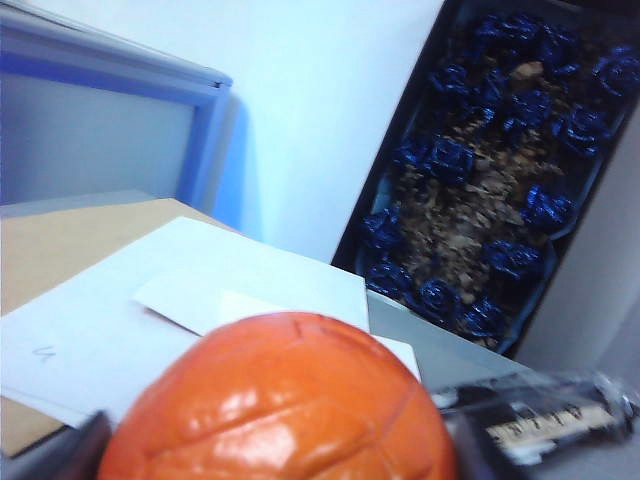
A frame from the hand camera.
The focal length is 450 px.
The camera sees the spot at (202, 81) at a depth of 616 mm.
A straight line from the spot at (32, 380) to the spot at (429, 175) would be 424 mm long.
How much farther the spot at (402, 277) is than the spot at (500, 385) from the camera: 242 mm.
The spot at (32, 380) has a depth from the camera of 154 mm.
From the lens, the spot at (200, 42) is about 717 mm away.
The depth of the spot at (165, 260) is 269 mm.
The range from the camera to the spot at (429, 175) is 501 mm.
